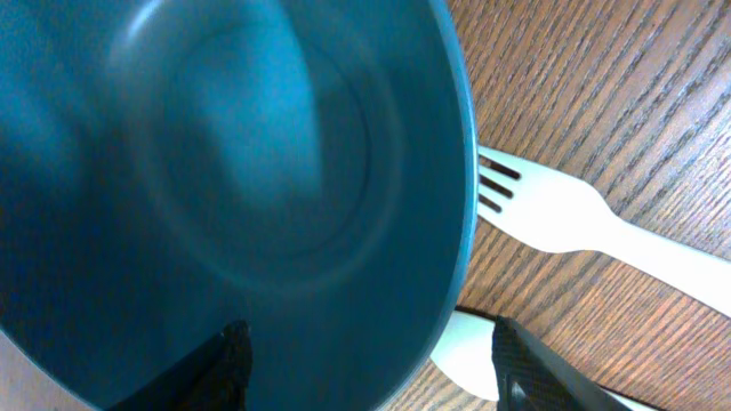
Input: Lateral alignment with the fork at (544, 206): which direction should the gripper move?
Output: right
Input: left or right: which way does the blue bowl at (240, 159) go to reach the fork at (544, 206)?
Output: right
